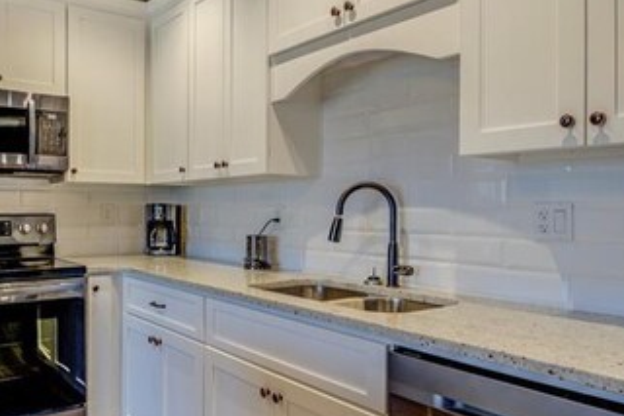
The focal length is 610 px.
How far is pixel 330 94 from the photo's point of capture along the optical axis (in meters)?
2.64

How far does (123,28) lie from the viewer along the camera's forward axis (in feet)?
11.3

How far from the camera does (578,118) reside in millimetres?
1532

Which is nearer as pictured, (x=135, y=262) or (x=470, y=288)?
(x=470, y=288)

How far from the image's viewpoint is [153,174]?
3.43m

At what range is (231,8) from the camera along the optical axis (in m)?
2.81

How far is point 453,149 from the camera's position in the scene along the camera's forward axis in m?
2.13

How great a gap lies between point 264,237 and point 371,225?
2.25ft

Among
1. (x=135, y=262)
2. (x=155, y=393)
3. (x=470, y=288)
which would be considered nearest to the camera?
(x=470, y=288)

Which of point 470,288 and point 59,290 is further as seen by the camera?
point 59,290

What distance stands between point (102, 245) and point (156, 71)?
3.51 feet

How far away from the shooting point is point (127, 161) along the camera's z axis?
11.3 feet

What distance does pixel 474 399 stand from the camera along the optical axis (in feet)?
4.35

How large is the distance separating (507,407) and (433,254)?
954 mm

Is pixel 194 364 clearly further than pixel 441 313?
Yes

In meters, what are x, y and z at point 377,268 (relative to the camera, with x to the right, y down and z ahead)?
(0.25, 0.24, 2.40)

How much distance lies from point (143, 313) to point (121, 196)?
1.14 metres

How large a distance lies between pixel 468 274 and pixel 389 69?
0.83m

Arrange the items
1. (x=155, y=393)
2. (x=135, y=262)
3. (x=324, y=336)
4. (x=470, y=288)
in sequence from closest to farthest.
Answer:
1. (x=324, y=336)
2. (x=470, y=288)
3. (x=155, y=393)
4. (x=135, y=262)

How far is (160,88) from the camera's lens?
3388 mm

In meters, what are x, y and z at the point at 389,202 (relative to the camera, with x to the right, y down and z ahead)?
(0.27, -0.01, 2.27)

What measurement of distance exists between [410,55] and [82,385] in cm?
212

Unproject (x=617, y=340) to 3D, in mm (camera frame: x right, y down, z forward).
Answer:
(675, 302, 1408)
